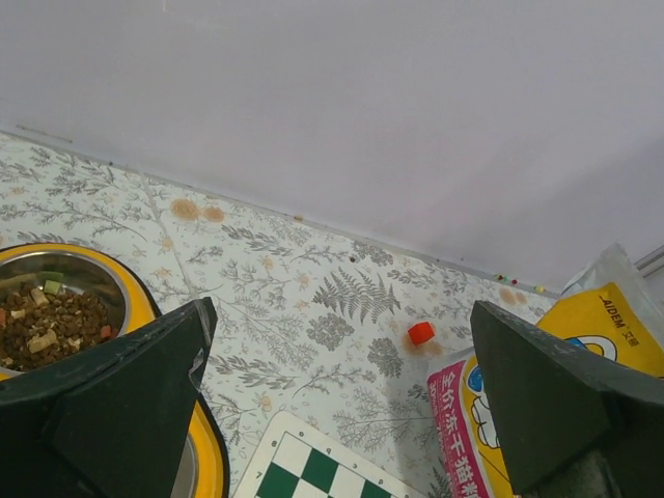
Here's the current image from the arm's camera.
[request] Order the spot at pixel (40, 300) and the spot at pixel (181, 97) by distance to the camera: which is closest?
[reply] the spot at pixel (40, 300)
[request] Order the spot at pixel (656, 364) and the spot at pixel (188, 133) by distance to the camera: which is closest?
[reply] the spot at pixel (656, 364)
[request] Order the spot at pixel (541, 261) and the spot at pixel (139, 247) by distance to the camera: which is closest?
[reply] the spot at pixel (139, 247)
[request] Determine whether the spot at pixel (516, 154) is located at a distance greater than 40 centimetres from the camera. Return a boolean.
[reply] true
